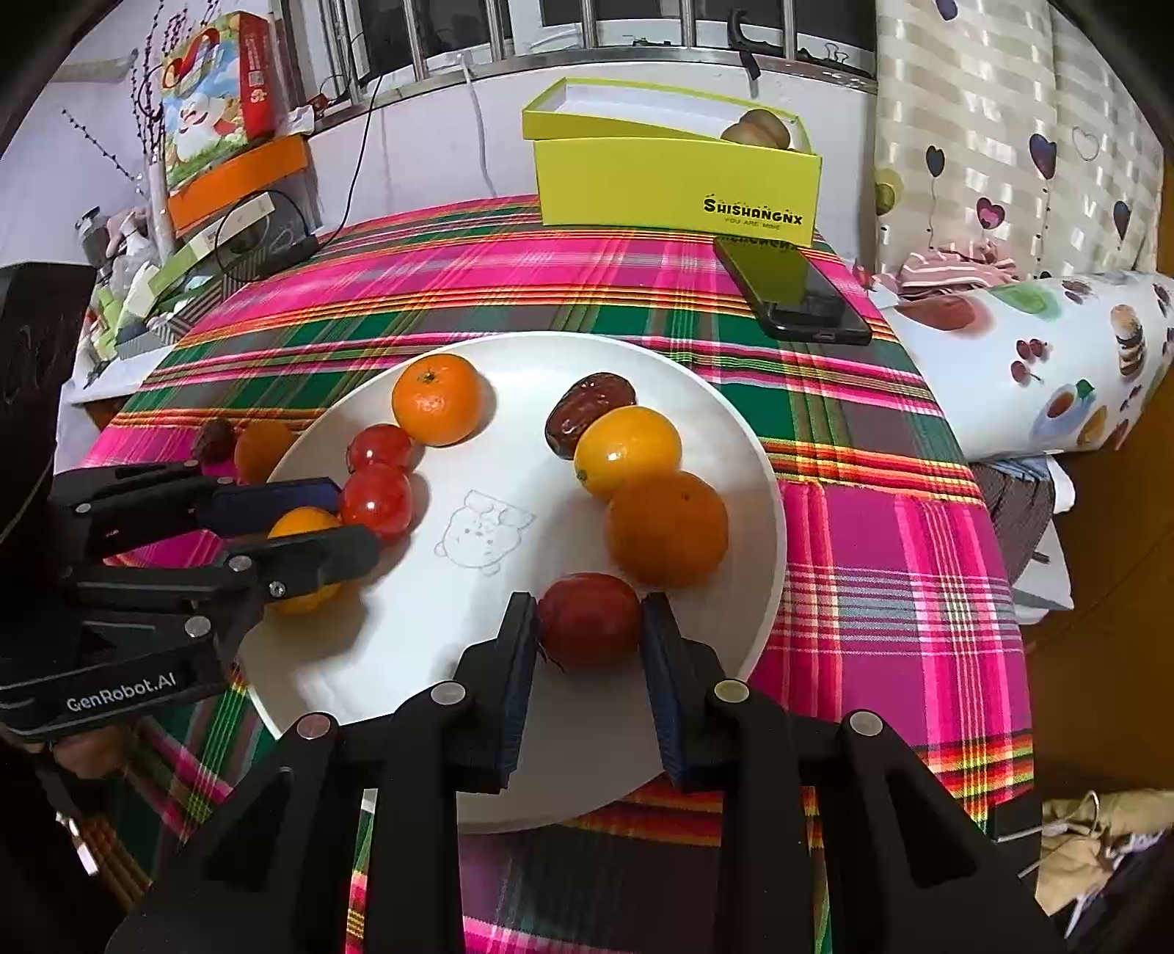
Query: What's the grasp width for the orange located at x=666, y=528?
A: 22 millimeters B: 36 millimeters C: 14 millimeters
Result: B: 36 millimeters
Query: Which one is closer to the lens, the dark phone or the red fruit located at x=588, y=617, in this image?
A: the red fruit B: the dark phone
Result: A: the red fruit
